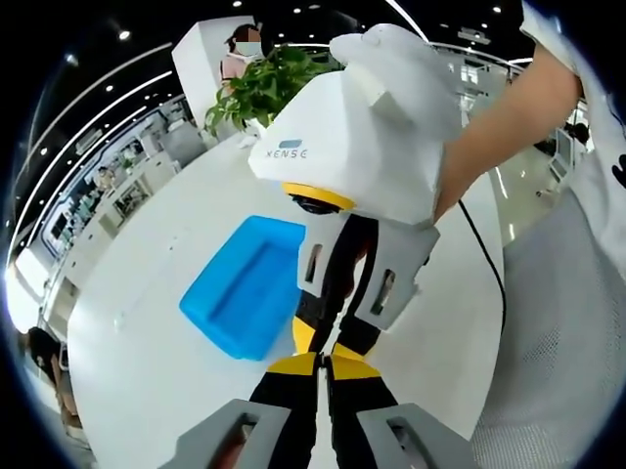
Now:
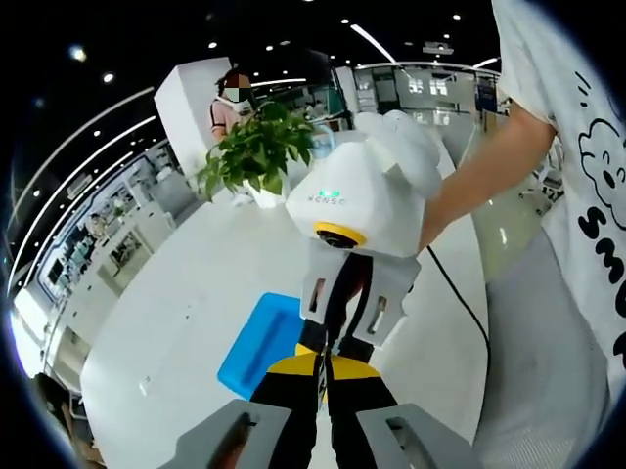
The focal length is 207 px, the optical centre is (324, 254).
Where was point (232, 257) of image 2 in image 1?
[228, 191]
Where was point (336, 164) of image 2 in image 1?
moved
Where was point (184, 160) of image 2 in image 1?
[198, 113]
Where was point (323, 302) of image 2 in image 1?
moved
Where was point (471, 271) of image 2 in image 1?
[488, 230]
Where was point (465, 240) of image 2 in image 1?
[482, 200]
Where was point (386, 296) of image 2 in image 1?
moved
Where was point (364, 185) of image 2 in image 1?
moved
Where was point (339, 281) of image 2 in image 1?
moved
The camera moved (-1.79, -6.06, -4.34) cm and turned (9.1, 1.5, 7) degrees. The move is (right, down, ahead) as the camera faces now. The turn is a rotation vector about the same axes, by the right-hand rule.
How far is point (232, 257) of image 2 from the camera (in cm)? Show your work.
Same point in image 1: (228, 191)
Lens distortion: too large to triangulate
Depth by eye ≈ 52.0 cm
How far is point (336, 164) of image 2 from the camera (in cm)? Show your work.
Same point in image 1: it moved, so can't triangulate
Depth by eye ≈ 9.3 cm
